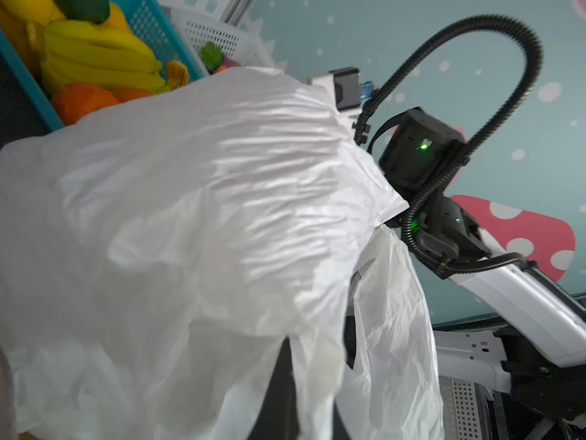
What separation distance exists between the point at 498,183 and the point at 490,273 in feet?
1.21

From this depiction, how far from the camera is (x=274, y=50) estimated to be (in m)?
0.66

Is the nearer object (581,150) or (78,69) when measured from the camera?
(78,69)

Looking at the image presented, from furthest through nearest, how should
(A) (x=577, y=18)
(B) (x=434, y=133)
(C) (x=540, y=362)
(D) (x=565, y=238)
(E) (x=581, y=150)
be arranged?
1. (D) (x=565, y=238)
2. (E) (x=581, y=150)
3. (A) (x=577, y=18)
4. (C) (x=540, y=362)
5. (B) (x=434, y=133)

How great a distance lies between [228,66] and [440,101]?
50.3cm

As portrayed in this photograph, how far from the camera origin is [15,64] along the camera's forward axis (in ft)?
0.89

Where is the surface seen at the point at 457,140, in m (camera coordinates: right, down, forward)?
(0.153, -0.070, 0.223)

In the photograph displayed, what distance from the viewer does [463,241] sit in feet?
0.88

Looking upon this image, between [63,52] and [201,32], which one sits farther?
[201,32]

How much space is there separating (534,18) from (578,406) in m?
0.55

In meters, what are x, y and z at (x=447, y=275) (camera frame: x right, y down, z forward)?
(0.172, 0.057, 0.271)

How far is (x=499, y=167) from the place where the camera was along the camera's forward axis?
1.670 feet

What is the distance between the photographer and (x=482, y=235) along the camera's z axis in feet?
0.95

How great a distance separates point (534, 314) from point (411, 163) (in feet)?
0.71

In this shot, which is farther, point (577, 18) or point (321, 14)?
point (321, 14)

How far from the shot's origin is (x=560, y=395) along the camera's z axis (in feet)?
0.93

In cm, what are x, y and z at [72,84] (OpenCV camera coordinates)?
(-26.8, -15.4, 30.0)

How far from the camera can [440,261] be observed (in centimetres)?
26.7

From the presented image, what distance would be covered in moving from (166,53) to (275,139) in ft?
1.78

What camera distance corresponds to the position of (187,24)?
0.53 metres

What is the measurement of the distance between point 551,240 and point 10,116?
3.176 feet

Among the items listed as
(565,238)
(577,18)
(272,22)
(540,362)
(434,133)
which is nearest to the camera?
(434,133)

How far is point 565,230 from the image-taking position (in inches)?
19.46
